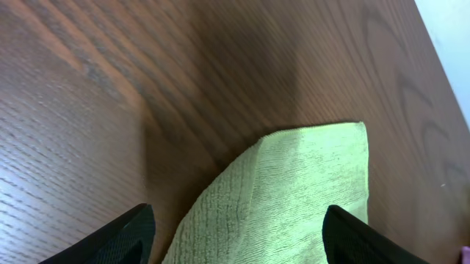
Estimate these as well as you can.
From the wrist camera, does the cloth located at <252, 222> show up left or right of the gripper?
right
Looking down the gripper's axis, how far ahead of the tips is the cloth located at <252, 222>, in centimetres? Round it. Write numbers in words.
nine centimetres
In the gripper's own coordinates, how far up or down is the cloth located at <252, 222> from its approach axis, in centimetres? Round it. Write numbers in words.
down: nine centimetres
